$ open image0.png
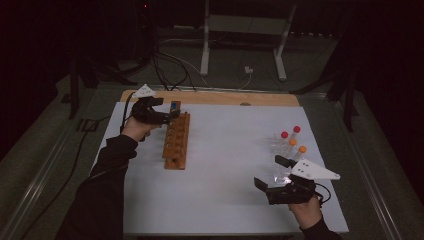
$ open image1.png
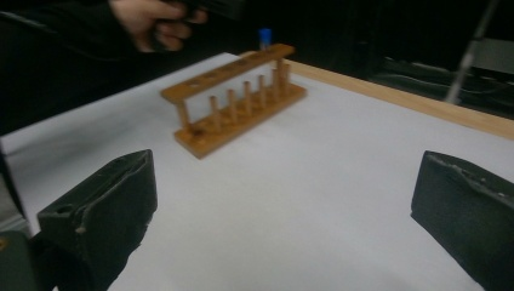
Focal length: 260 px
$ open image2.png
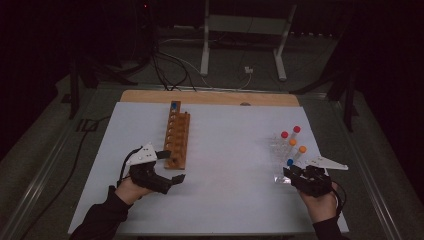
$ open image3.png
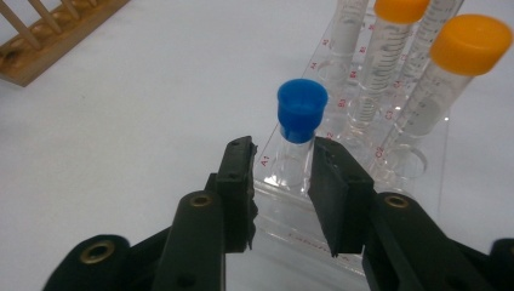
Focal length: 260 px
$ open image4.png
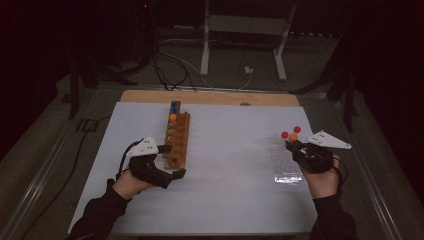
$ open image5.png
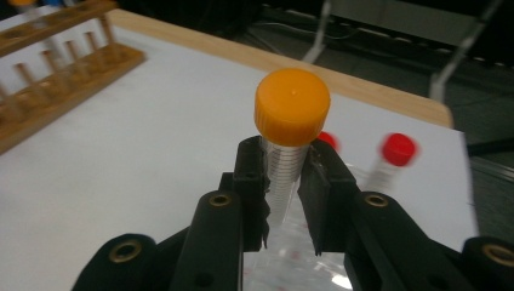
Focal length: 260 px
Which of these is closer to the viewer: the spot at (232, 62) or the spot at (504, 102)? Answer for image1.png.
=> the spot at (232, 62)
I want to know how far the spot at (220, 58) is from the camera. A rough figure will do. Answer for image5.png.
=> 452 millimetres
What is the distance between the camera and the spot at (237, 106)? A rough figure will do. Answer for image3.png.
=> 242 millimetres
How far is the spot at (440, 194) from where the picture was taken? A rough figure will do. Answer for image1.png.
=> 76 millimetres
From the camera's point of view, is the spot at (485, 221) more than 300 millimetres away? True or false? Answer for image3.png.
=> false
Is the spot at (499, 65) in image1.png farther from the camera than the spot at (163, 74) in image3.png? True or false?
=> true
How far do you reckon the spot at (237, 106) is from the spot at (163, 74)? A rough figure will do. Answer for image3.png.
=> 95 millimetres
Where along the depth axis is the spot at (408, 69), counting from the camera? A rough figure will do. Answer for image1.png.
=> 1923 millimetres
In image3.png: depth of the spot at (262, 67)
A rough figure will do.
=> 268 millimetres
